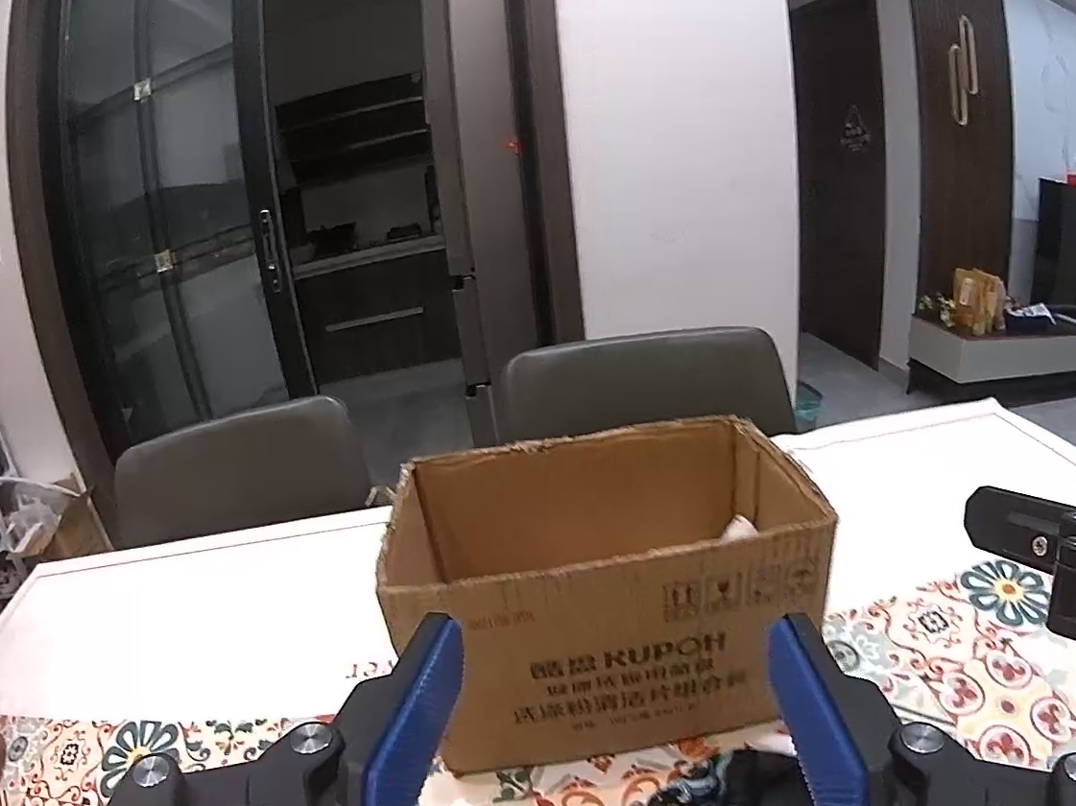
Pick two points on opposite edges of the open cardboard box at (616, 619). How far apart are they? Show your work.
Actual size ≈ 20.5 cm
Opposite edges: (588, 435), (636, 749)
Size in pixels = √((636 − 588)² + (749 − 435)²) = 318 px
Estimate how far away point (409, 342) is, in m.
3.17
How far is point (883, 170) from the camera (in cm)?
243.7
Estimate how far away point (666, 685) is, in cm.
30.8
